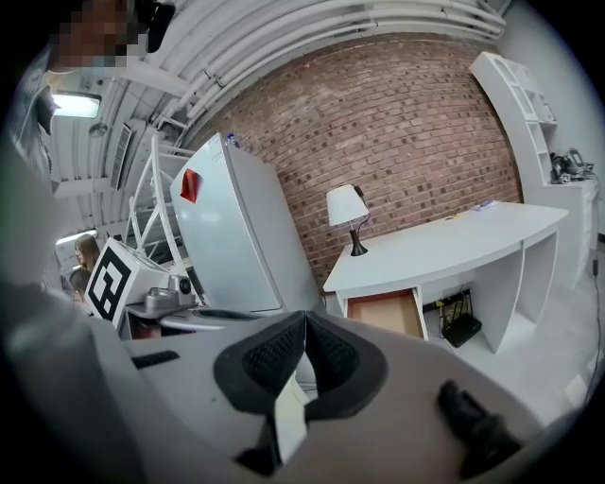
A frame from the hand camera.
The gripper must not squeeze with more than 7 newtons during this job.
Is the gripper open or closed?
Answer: Closed or nearly closed
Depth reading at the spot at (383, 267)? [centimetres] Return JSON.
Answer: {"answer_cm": 51}
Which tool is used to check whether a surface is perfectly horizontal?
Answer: A spirit level
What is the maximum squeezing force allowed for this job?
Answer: 7 newtons
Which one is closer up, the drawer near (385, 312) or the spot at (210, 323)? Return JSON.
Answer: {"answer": "spot at (210, 323)"}
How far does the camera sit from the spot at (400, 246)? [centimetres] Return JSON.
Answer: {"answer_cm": 63}
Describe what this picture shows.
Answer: A wide-angle view past a dark gripper shows a room with a brick wall, a white desk with a lamp and an open drawer, and a tall white fridge-like cabinet.
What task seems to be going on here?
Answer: The exact task isn't clear, but it may involve the open drawer in the desk.
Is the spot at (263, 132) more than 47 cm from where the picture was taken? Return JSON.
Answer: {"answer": true}
